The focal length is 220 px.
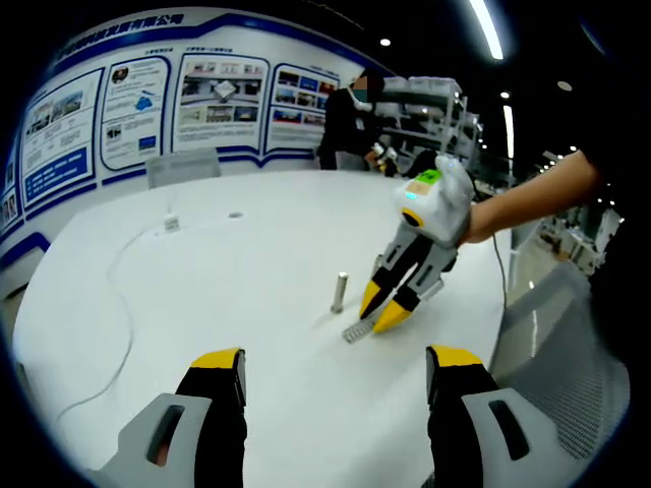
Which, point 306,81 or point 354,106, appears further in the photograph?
point 306,81

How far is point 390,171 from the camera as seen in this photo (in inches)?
61.65

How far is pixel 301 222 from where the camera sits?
529 mm

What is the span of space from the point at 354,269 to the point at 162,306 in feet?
1.03

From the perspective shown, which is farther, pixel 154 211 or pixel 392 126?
pixel 392 126

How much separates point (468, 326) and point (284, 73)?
2613mm

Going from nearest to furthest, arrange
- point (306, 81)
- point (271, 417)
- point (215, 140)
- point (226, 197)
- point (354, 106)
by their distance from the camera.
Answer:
point (271, 417) < point (226, 197) < point (354, 106) < point (215, 140) < point (306, 81)

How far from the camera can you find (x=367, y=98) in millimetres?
1270

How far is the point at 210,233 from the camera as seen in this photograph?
414 mm

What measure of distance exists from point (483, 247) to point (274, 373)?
2.228ft

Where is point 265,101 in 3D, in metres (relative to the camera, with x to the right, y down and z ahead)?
(-0.692, -1.558, 1.797)

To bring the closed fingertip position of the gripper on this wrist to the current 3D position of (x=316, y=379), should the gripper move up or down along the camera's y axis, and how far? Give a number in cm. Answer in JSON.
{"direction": "down", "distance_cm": 7.1}

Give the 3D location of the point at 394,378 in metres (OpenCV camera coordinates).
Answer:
(0.066, 0.138, 0.193)

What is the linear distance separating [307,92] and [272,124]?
62.0cm

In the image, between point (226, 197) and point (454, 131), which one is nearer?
point (226, 197)

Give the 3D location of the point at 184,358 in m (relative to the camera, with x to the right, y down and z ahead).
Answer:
(-0.158, 0.117, 0.170)

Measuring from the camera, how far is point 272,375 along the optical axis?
7.18 inches

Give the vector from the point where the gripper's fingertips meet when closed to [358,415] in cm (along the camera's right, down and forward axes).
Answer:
(2.1, 9.5, 3.9)

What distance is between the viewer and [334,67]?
2.04 metres

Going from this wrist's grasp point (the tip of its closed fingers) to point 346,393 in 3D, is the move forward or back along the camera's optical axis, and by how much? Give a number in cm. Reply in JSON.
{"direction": "forward", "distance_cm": 5.9}

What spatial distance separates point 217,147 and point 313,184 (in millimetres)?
1486

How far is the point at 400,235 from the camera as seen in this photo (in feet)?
0.84

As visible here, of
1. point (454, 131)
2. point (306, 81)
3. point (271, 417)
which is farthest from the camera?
point (454, 131)

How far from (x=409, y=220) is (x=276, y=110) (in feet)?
7.78

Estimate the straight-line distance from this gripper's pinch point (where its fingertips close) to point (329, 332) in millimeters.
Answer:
134

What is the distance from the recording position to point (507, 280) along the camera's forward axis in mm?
402

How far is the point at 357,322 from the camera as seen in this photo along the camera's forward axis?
0.26 m
